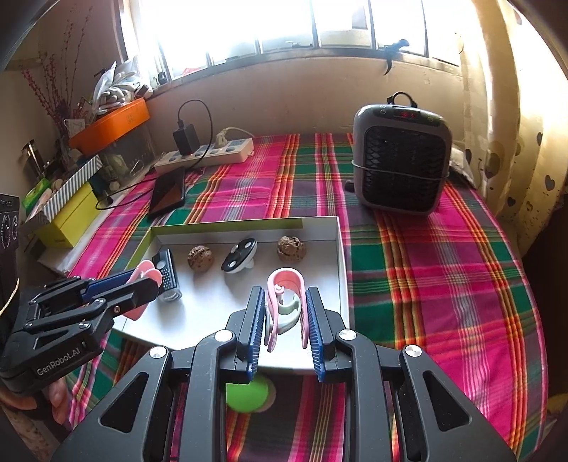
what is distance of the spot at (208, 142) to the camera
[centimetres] 57.1 centimetres or so.
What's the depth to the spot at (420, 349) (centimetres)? It's roughly 6.3 centimetres from the lens.
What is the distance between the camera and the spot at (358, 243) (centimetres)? I'd say 23.7 centimetres.
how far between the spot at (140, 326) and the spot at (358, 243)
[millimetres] ~267 millimetres
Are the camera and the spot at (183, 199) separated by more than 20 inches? No
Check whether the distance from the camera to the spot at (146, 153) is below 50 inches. Yes
